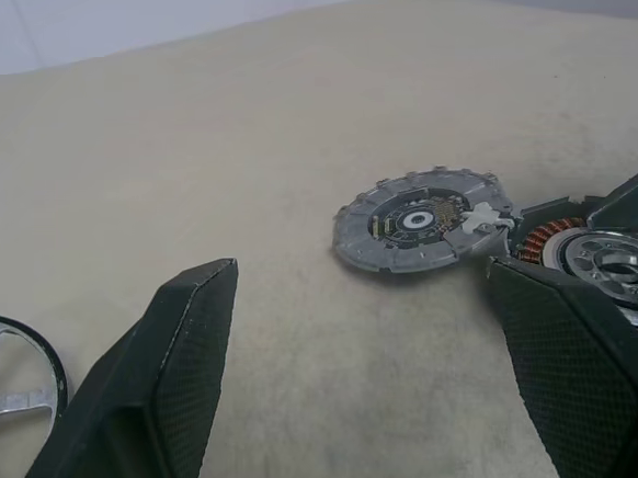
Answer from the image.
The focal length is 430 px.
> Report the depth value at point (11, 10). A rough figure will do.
About 50 centimeters from the camera.
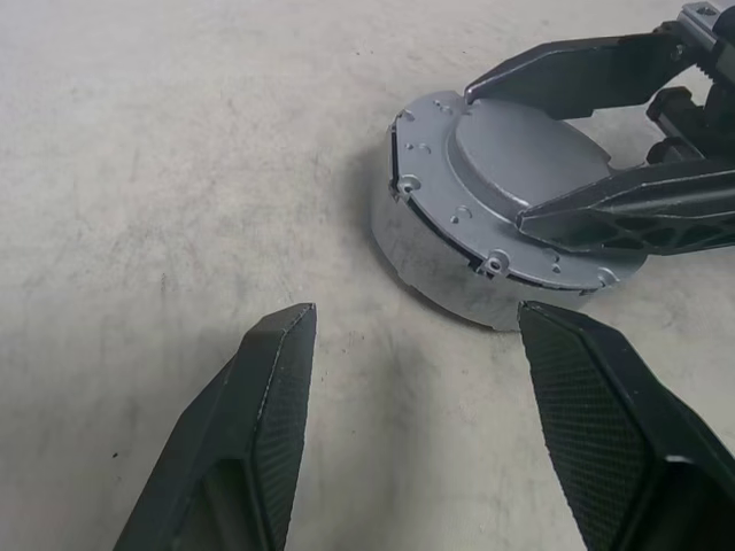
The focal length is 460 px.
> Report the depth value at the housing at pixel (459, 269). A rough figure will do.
About 13 centimeters from the camera.
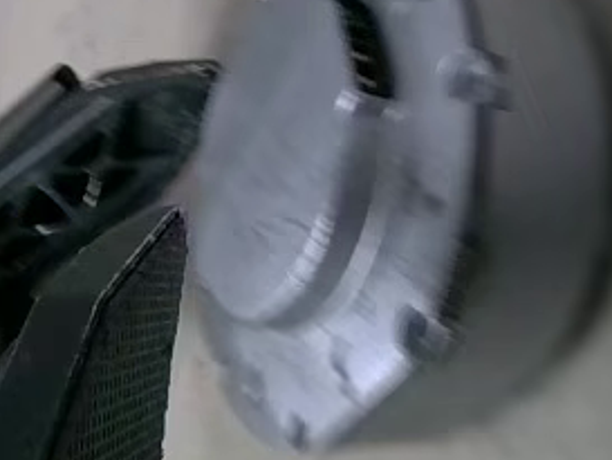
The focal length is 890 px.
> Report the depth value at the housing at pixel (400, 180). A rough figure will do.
About 11 centimeters from the camera.
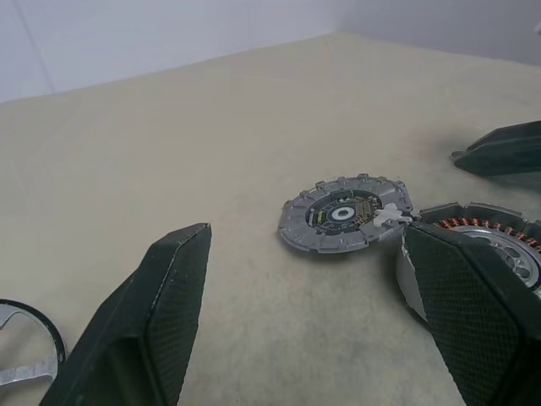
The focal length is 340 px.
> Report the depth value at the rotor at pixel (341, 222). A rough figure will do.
About 22 centimeters from the camera.
